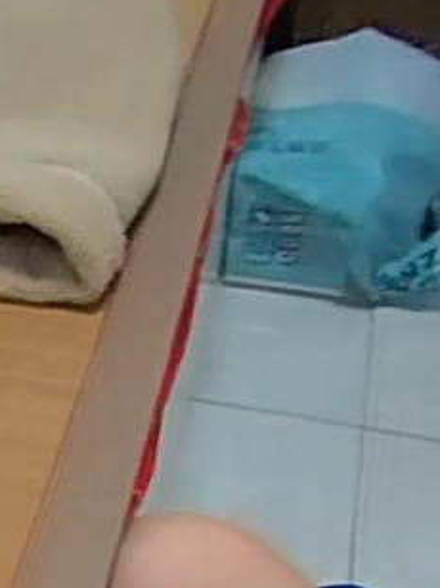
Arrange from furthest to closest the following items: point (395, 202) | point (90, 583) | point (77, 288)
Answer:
point (395, 202) → point (77, 288) → point (90, 583)

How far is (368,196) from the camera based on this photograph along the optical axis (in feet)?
4.725

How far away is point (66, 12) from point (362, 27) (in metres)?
0.784

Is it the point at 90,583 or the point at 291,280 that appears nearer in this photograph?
the point at 90,583

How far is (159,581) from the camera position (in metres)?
0.547

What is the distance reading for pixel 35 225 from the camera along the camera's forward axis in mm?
682

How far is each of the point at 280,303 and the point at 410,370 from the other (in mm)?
193

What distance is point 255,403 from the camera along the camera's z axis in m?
1.339

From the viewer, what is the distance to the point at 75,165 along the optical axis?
0.756 m

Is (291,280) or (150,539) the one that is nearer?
(150,539)

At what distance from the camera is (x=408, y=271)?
5.061 feet

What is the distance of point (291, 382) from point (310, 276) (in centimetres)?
18.7

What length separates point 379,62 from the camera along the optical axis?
1.603 m

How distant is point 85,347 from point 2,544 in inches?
6.34

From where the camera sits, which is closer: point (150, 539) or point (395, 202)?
point (150, 539)

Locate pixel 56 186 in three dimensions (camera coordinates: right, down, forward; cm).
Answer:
(-10.7, -6.9, 71.5)

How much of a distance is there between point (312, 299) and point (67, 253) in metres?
0.843

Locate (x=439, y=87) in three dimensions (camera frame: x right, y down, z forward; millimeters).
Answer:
(306, -287, 1620)

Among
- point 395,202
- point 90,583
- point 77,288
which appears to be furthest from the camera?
point 395,202

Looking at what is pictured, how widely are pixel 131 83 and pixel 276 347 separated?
2.033 ft

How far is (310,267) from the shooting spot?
58.91 inches

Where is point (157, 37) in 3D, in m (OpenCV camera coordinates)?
(-0.054, -0.214, 0.950)

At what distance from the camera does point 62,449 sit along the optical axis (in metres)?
0.608
